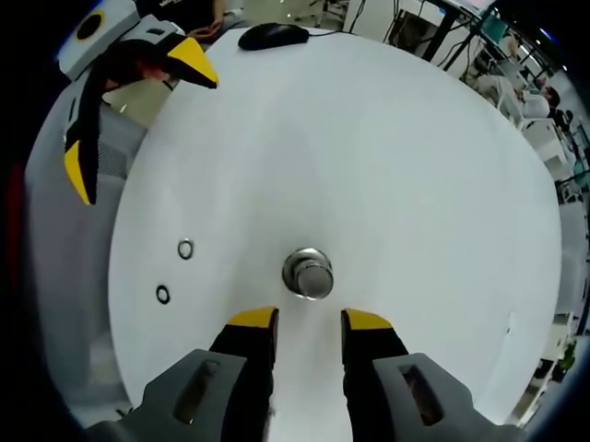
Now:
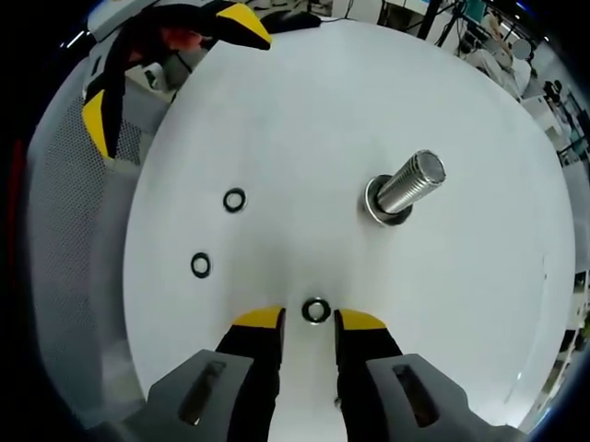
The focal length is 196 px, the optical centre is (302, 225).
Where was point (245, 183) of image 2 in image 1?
[194, 235]
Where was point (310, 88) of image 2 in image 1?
[267, 132]
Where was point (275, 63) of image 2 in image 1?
[242, 94]
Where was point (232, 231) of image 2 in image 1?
[183, 274]
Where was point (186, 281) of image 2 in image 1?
[153, 303]
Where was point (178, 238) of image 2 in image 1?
[146, 270]
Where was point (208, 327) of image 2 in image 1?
[168, 339]
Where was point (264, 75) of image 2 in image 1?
[228, 111]
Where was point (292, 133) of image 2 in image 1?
[237, 189]
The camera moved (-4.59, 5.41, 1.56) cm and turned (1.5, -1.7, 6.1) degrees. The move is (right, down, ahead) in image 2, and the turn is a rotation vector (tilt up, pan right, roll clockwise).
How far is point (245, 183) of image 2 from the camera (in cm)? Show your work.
Match in image 1: (194, 235)
Lens distortion: too large to triangulate
Depth by eye ≈ 14.1 cm
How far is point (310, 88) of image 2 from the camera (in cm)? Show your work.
Match in image 1: (267, 132)
Lens distortion: too large to triangulate
Depth by eye ≈ 16.1 cm
